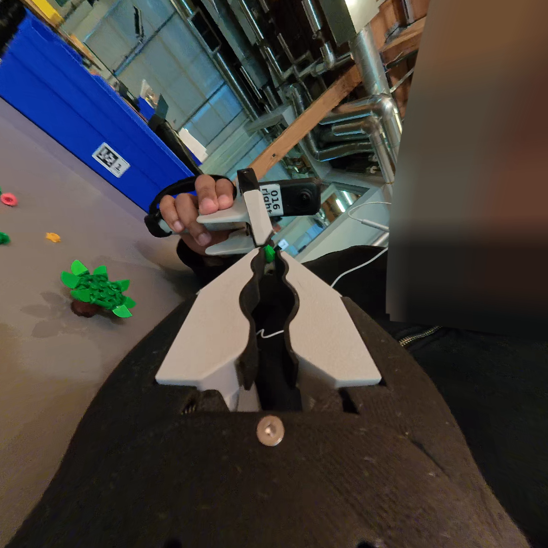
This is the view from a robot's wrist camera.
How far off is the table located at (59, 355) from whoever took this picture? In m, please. approximately 0.128 m
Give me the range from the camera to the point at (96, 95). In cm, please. approximately 31.3 cm
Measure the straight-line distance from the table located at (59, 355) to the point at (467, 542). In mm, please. approximately 176 mm
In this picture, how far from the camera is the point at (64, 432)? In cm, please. approximately 10.6 cm
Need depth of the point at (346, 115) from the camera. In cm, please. approximately 264.7 cm
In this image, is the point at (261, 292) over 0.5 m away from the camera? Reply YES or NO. NO
